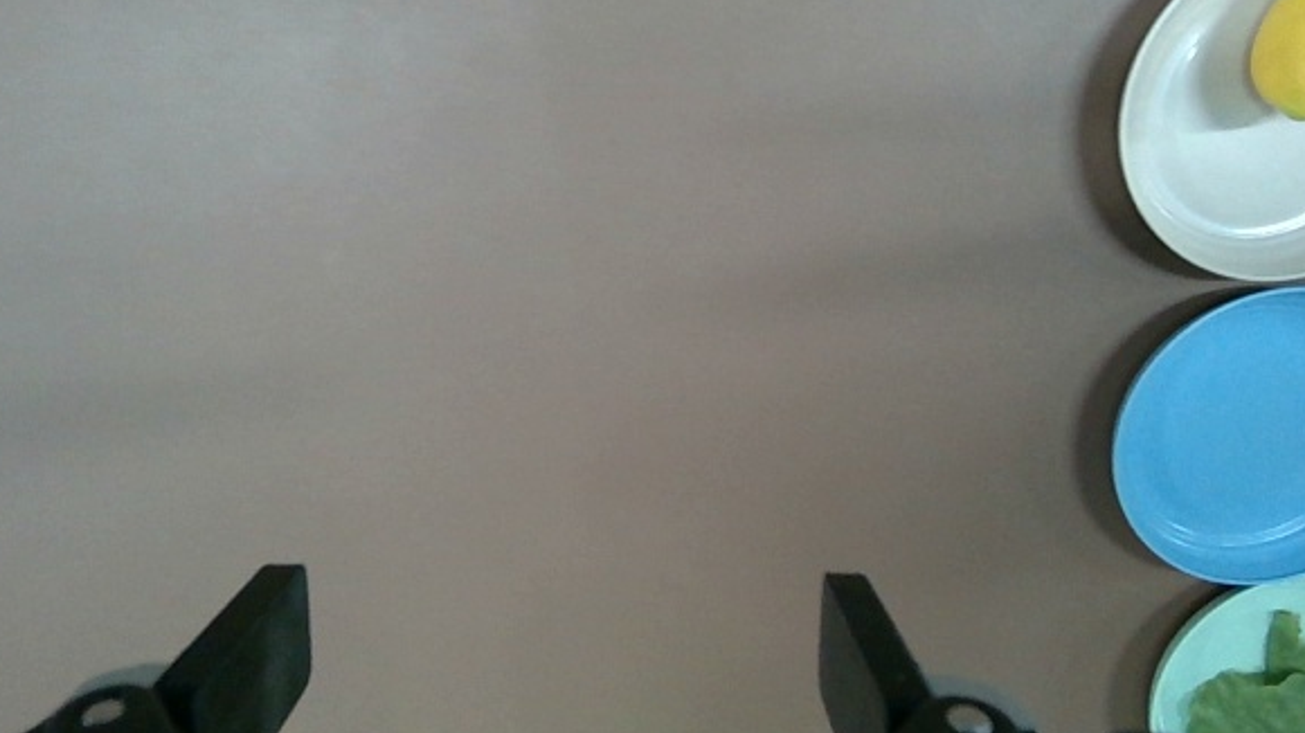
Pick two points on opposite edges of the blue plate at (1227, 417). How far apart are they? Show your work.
True size: about 17.8 cm
Edge pixels: (1223, 306), (1223, 581)
Apparent size = 581 - 306 = 275 px
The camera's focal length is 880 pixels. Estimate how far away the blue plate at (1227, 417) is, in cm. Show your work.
Distance from the camera = focal length * true size / apparent size = 880 * 17.8 / 275 = 57.0 cm
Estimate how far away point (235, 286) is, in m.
0.526
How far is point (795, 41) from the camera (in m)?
0.503
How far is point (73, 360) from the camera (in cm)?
53.4
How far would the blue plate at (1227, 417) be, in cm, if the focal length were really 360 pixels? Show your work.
Distance from the camera = focal length * true size / apparent size = 360 * 17.8 / 275 = 23.3 cm
